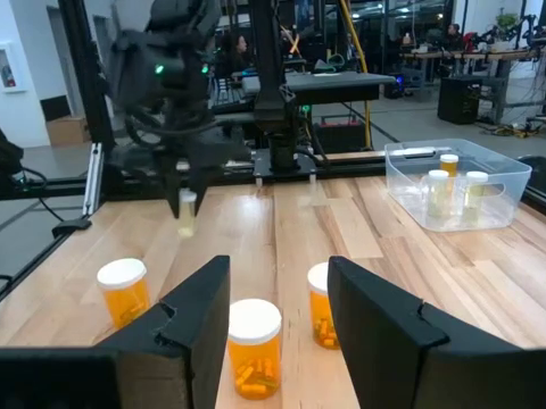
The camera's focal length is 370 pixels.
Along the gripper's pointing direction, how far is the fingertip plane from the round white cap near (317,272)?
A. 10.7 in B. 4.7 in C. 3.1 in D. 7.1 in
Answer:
D. 7.1 in
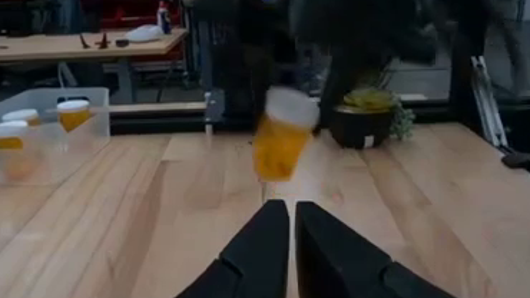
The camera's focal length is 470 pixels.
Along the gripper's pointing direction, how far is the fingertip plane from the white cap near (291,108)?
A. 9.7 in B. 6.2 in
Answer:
A. 9.7 in
